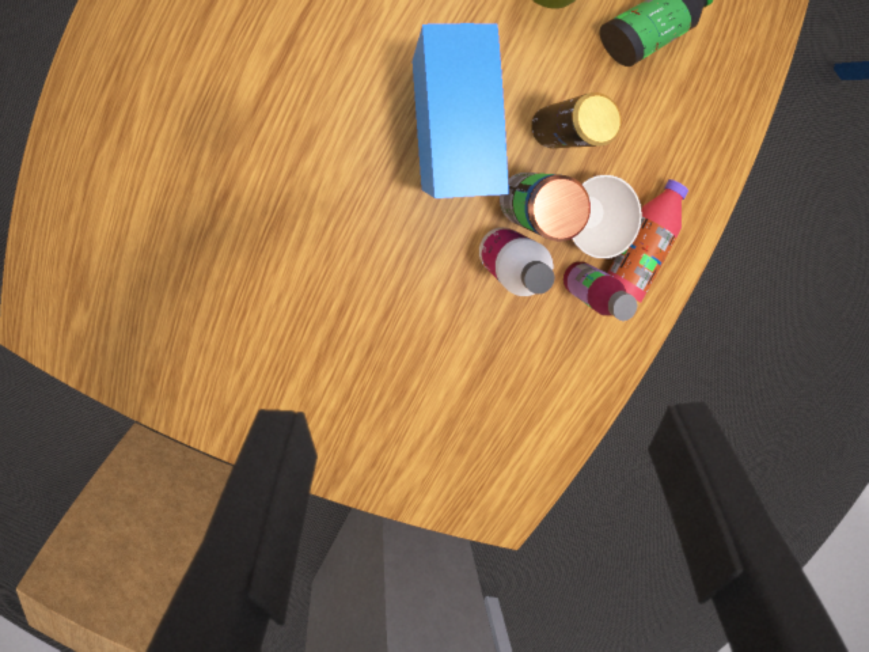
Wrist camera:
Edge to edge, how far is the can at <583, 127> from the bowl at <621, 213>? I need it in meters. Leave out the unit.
0.042
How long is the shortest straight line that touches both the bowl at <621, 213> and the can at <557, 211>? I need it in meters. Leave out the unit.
0.005
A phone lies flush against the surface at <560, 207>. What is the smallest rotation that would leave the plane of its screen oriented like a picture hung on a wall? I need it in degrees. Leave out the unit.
90
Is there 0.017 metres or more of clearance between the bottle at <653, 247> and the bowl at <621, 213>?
no
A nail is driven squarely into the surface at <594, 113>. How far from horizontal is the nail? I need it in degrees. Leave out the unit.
90
